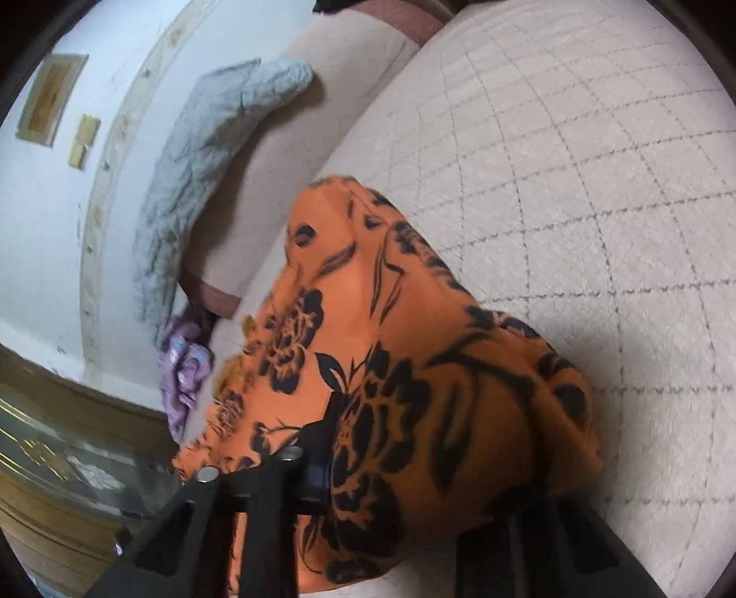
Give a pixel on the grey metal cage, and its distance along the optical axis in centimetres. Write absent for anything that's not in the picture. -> absent
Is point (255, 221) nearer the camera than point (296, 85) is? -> nope
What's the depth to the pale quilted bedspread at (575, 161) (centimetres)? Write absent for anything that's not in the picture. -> I'd say 9 cm.
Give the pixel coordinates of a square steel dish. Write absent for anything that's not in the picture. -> absent
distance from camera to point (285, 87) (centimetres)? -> About 31 cm from the camera.
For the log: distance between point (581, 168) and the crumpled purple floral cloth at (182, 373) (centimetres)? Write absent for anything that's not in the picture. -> 71 cm or so.
